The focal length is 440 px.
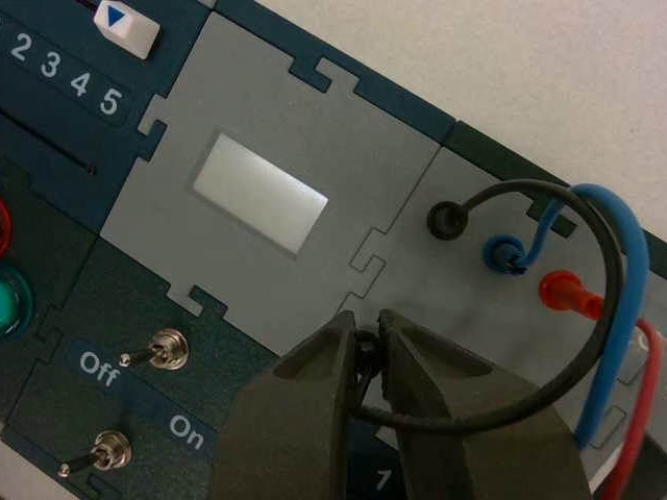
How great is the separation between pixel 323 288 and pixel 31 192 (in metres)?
0.129

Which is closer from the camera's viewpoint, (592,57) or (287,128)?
(287,128)

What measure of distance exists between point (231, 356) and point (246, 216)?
0.056 m

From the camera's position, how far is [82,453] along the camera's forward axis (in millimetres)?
193

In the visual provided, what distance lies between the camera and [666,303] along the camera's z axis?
0.147 meters

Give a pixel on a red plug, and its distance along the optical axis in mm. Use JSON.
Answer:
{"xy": [564, 291], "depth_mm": 146}

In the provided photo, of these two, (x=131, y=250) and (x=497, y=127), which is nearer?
(x=131, y=250)

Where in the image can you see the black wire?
[596, 219]

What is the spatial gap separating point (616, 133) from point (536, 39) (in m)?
0.064

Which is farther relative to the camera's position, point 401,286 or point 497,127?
point 497,127

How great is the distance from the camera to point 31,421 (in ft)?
0.644

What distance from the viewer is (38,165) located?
0.602 feet

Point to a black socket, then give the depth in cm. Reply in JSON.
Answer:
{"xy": [442, 219], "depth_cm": 15.4}

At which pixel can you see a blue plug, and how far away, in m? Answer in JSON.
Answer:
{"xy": [502, 253], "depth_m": 0.152}

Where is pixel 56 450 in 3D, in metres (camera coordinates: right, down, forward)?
(-0.122, 0.089, 0.195)

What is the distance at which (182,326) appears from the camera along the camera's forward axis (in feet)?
0.588

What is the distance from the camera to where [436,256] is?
0.521 feet

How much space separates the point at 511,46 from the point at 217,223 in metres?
0.176

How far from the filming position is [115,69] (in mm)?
174

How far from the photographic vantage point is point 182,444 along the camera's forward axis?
18.4 centimetres

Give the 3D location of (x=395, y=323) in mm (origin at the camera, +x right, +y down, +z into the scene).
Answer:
(17, 20, 123)
